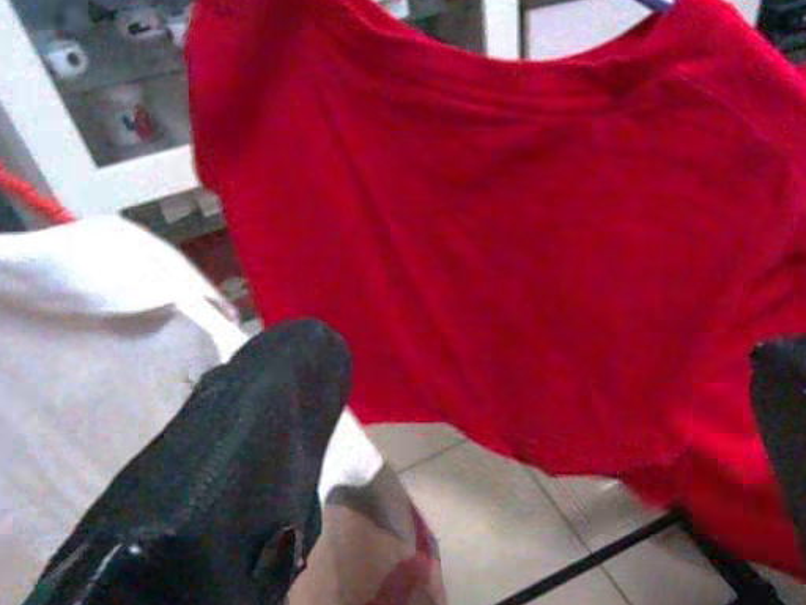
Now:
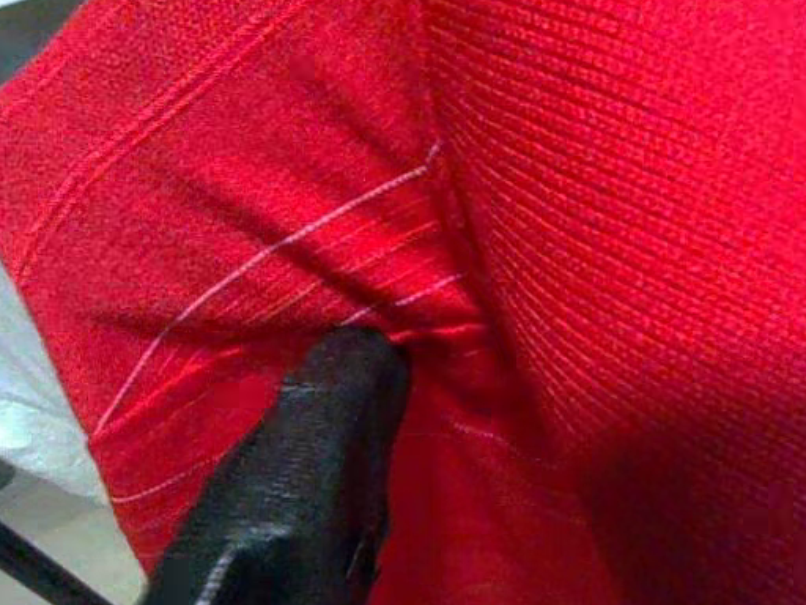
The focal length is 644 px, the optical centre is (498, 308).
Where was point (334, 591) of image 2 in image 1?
on the gripper
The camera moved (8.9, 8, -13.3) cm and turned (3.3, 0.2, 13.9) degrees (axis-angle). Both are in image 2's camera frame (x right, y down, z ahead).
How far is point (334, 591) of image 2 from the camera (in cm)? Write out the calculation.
In image 1: it moves with the camera, so can't triangulate
Depth by eye ≈ 6.5 cm
